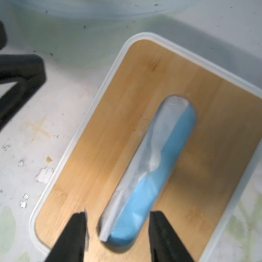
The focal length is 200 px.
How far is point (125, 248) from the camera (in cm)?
14.4
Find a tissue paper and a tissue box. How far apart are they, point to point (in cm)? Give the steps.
Tissue paper: at (157, 168), depth: about 14.6 cm
Tissue box: at (131, 113), depth: about 15.4 cm
Gap across the image: about 4.1 cm
Depth gap = 15.4 - 14.6 = 0.8 cm
Straight-line distance = sqrt(gap across the image^2 + depth gap^2) = sqrt(4.1^2 + 0.8^2) = 4.2 cm
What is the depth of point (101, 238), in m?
0.145
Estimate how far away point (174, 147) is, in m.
0.146
